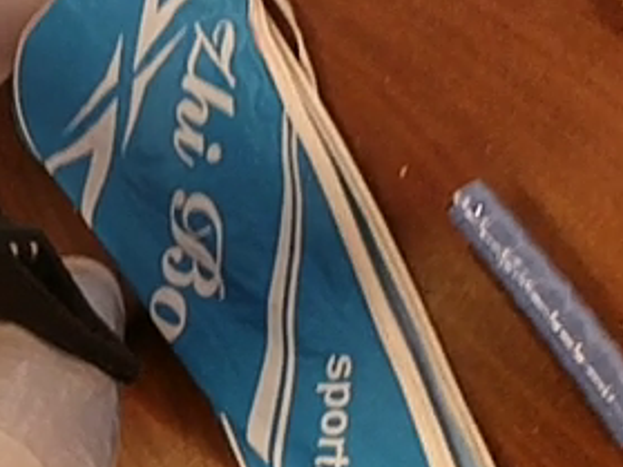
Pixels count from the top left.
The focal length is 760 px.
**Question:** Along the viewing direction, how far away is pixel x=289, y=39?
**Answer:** Around 21 inches.

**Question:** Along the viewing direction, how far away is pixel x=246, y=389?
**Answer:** Around 16 inches.

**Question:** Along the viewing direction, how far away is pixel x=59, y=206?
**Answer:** Around 22 inches.

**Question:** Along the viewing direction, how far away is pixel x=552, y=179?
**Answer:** Around 16 inches.

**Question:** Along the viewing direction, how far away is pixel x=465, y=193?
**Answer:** Around 15 inches.

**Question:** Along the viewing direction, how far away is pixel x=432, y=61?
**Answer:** Around 19 inches.

